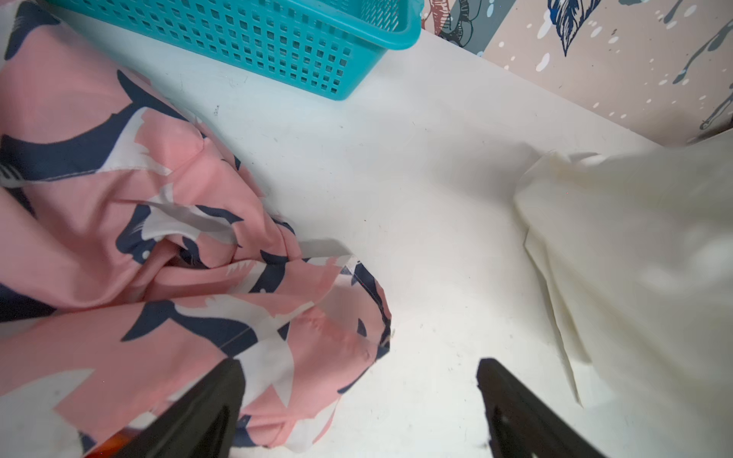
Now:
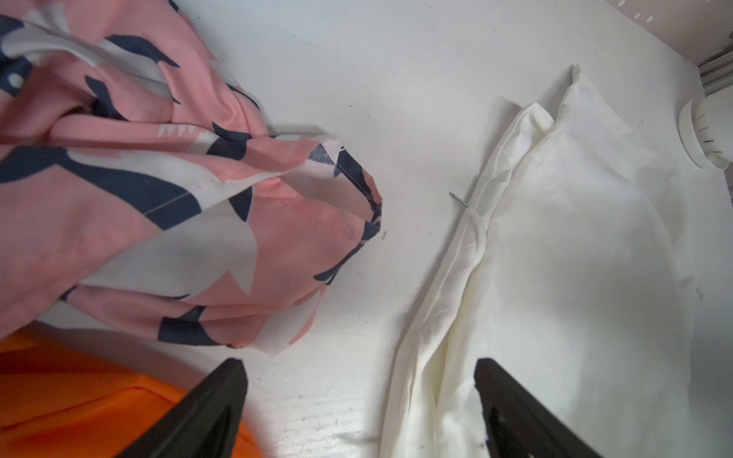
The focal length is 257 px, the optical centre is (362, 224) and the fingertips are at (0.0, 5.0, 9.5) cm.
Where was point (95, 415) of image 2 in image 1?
out of view
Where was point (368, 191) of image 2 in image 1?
[380, 301]
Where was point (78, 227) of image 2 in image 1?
[177, 363]
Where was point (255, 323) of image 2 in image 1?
[287, 427]
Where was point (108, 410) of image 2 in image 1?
out of view
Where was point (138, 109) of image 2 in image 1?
[216, 259]
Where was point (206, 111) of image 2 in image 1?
[258, 245]
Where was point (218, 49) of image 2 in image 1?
[265, 185]
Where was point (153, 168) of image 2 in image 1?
[228, 311]
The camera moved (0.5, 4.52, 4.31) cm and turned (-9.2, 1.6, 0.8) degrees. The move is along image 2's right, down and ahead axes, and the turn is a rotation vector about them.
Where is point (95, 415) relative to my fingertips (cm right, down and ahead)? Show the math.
Match in image 1: out of view, so can't triangulate
Depth by eye ≈ 11.7 cm
Right of the camera ≈ -12.2 cm
Down from the camera ≈ 8.2 cm
Offset = (right, down, depth) − fingertips = (-12.2, 8.2, 11.7) − (0.0, 5.0, 9.5) = (-12.2, 3.2, 2.2) cm
Is that point where the fingertips would close? no
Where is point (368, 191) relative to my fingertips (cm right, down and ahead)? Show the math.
Match in image 1: (380, 301)
Lens distortion: small, but non-square pixels can throw off triangulation
Depth by eye ≈ 18.6 cm
Right of the camera ≈ 0.4 cm
Down from the camera ≈ -2.2 cm
Offset = (right, down, depth) − fingertips = (0.4, -2.2, 18.6) − (0.0, 5.0, 9.5) = (0.4, -7.2, 9.1) cm
Is that point where the fingertips would close? no
